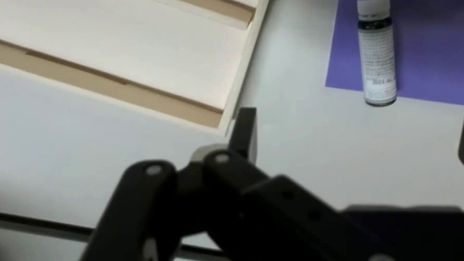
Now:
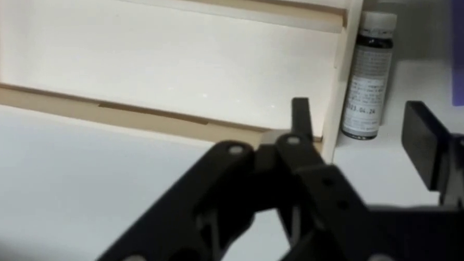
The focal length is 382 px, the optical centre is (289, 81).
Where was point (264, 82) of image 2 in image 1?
[180, 56]
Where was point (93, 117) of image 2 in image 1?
[19, 64]
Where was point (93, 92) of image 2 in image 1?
[21, 40]
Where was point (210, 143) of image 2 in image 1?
[125, 101]
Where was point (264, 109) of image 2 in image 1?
[177, 79]
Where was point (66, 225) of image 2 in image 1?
out of view
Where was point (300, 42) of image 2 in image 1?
[214, 28]
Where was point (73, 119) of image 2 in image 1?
out of view
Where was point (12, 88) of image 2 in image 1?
out of view
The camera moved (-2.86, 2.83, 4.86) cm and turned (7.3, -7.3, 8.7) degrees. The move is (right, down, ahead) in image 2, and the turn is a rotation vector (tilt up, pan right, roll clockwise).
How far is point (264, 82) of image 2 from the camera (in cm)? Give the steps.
Match in image 1: (180, 56)
Lens distortion: small
Corrected for the turn = (180, 56) rotated by (-7.3, 7.3, -8.7) degrees = (232, 117)
Disparity in y = 117 - 82 = 35 px
Pixels from centre = 117 - 81 = 36 px
Depth = (focal length * move down - pixels from centre * move ahead) / disparity = (382 * 2.83 - 36 * 4.86) / 35 = (1081.06 - 174.96) / 35 = 906.1 / 35 = 25.9 cm
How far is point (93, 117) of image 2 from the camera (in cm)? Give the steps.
Match in image 1: (19, 64)
Lens distortion: small
Corrected for the turn = (19, 64) rotated by (-7.3, 7.3, -8.7) degrees = (88, 147)
Disparity in y = 147 - 117 = 30 px
Pixels from centre = 147 - 81 = 66 px
Depth = (focal length * move down - pixels from centre * move ahead) / disparity = (382 * 2.83 - 66 * 4.86) / 30 = (1081.06 - 320.76) / 30 = 760.3 / 30 = 25.3 cm
